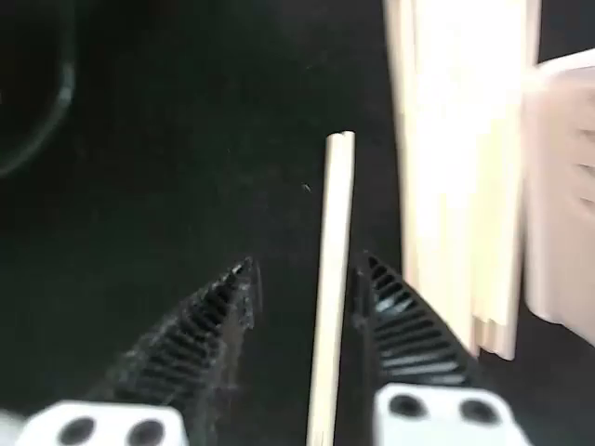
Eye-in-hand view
Query: Give me the depth of the surface at (489,283).
Result: The distance from the camera to the surface at (489,283) is 24.5 centimeters.
Query: checking depth order, the surface at (383,192) or the surface at (517,406) nearer the camera?
Result: Between the surface at (517,406) and the surface at (383,192), the nearer to the camera turns out to be the surface at (383,192).
Query: Need depth of the surface at (555,101) from the camera.
Result: The surface at (555,101) has a depth from the camera of 20.3 centimeters.
Query: Let me know the depth of the surface at (140,162).
Result: The surface at (140,162) is at a depth of 19.6 centimeters.
Query: Tell me the distance from the viewpoint to the surface at (330,323).
Result: In camera coordinates, the surface at (330,323) has a depth of 23.6 centimeters.
Query: Estimate the distance between the camera and the surface at (407,359).
Result: The depth of the surface at (407,359) is 9.0 centimeters.
Query: Quick check: how far is the surface at (407,359) from the surface at (517,406)?
Result: The real-world distance between the surface at (407,359) and the surface at (517,406) is approximately 24.5 centimeters.
